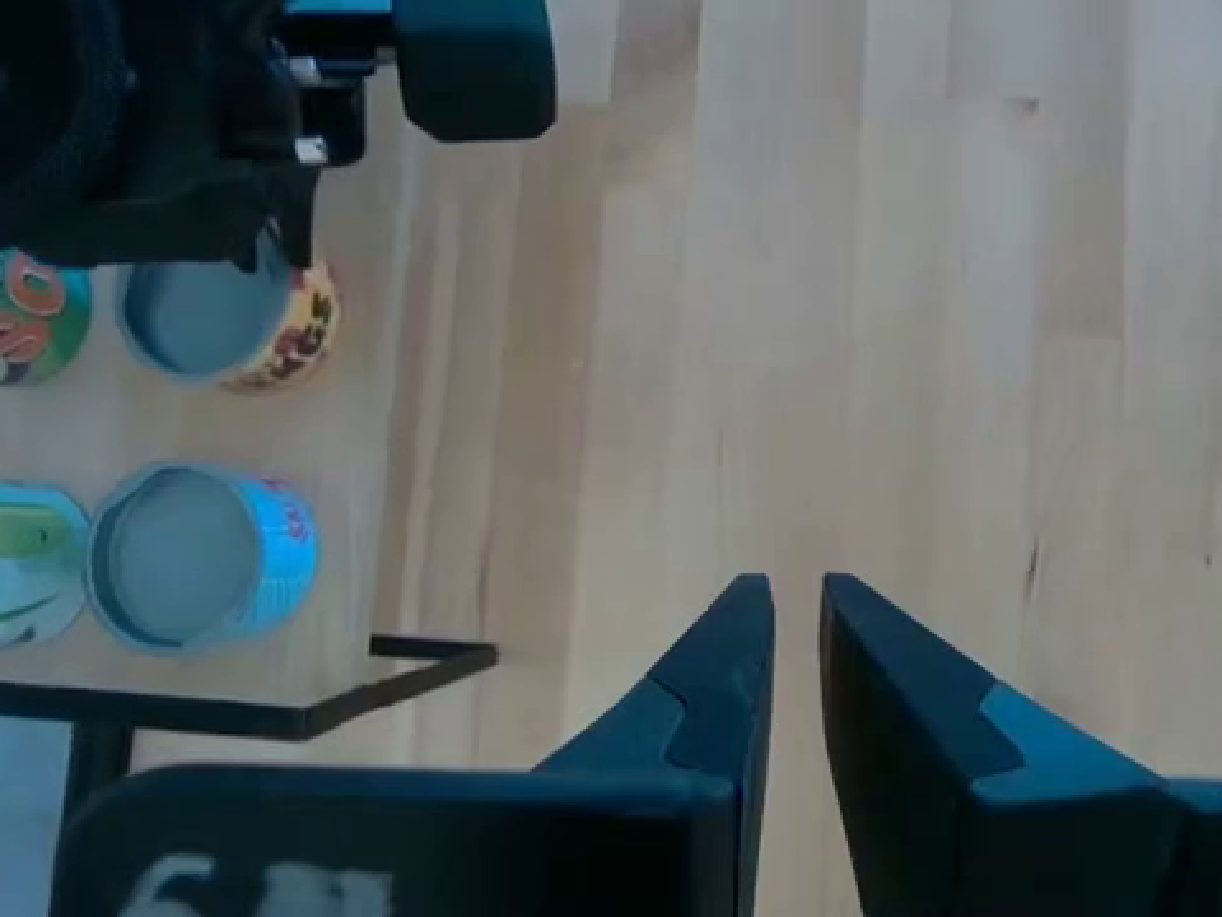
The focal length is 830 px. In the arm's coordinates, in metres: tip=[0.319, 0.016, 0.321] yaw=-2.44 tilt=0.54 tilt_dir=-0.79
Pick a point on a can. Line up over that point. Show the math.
Can: pixel (202, 564)
Where the gripper would land: (771, 624)
Offset right in the picture ~ -0.191 m
Offset up in the picture ~ 0.020 m
Picture right, in the arm's axes = (cos(yaw), sin(yaw)) = (cos(-2.44), sin(-2.44)) = (-0.764, -0.645)
Picture up, in the arm's axes = (-sin(yaw), cos(yaw)) = (0.645, -0.764)
Move = offset right * picture right + offset up * picture up = -0.191 * (-0.764, -0.645) + 0.020 * (0.645, -0.764) = (0.159, 0.108) m
New position = tip + move = (0.319, 0.016) + (0.159, 0.108) = (0.478, 0.124) m
Length of the move = sqrt(0.159**2 + 0.108**2) = 0.192 m
Lined up before the move (within 0.02 m)? 0.192 >= 0.02, so no
